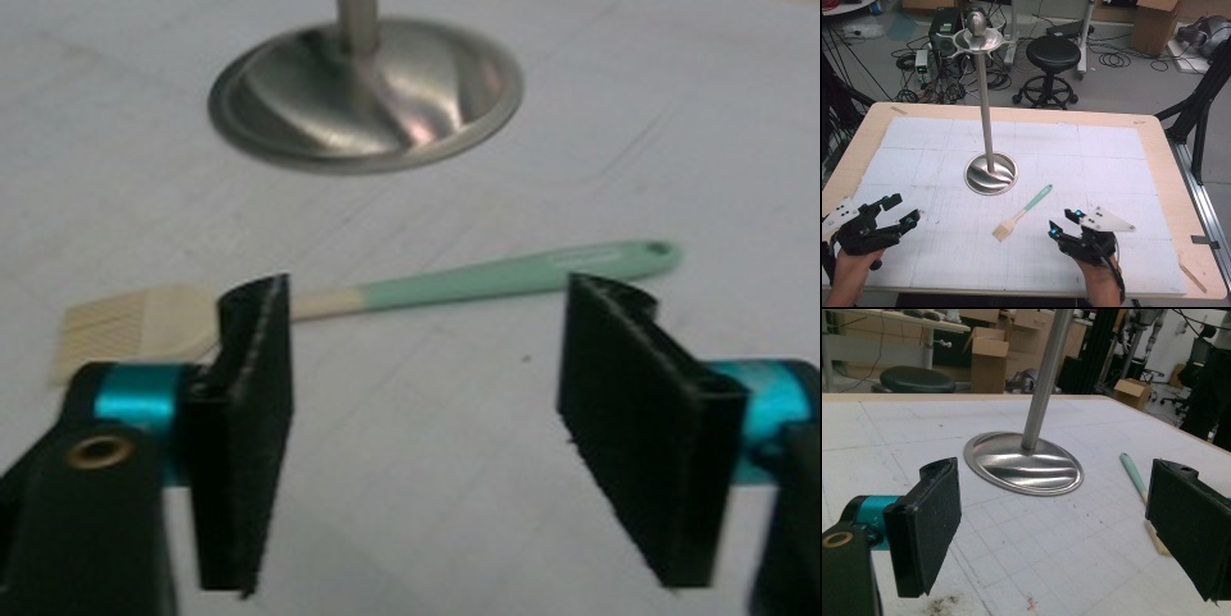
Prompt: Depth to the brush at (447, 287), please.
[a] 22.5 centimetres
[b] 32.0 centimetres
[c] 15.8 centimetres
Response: a

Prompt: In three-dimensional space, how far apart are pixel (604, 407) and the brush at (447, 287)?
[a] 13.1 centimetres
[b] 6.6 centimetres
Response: a

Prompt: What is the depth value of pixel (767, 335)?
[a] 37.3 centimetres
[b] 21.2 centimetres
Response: b

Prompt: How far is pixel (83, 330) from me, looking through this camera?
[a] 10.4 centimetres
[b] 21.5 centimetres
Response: b

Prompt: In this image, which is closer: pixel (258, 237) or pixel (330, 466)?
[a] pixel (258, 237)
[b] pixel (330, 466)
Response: b

